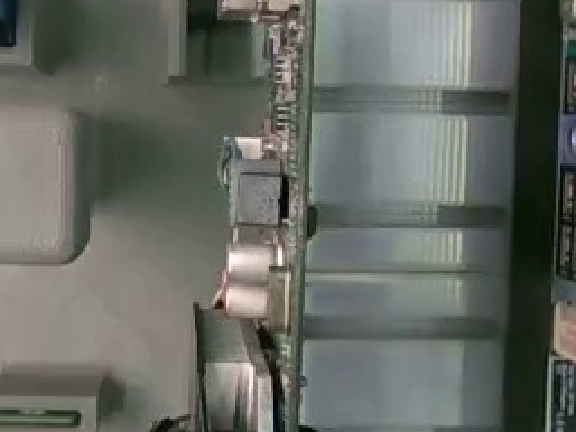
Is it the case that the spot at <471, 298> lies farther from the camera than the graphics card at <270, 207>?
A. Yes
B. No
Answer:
A
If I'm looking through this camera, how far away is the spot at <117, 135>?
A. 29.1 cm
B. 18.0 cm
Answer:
A
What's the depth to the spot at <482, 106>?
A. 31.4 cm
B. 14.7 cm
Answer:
A
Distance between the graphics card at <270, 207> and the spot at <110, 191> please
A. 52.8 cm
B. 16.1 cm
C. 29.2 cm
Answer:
B
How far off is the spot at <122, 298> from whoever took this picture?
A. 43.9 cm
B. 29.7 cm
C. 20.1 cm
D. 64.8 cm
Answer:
B
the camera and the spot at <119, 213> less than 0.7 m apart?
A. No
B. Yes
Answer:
B
